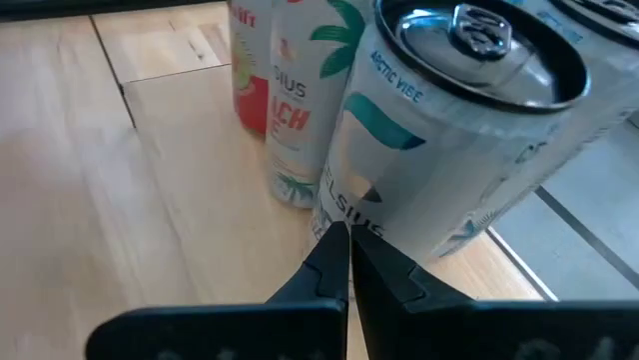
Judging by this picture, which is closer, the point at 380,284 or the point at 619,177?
the point at 380,284

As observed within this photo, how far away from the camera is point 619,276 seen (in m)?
1.30

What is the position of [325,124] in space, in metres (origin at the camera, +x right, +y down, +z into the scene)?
(0.000, -0.026, 0.152)

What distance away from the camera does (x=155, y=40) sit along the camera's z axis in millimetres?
378

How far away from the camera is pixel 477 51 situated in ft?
0.28

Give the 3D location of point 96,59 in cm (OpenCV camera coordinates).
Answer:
(-24.6, -12.8, 34.2)

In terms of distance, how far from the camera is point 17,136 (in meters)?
0.27

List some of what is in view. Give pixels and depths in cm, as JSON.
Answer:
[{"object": "red can", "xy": [250, 69], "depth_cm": 20.4}]

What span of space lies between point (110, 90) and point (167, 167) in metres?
0.16

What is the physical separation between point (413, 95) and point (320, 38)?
5.2 cm

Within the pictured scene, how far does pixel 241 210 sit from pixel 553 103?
0.598 ft

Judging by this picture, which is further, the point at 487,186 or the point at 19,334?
the point at 19,334

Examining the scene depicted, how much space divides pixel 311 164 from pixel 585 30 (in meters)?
0.12

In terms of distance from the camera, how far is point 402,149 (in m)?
0.10

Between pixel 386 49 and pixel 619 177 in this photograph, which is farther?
pixel 619 177

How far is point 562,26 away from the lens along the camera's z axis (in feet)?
0.33

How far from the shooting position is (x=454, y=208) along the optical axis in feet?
0.36

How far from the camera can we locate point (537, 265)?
1266 millimetres
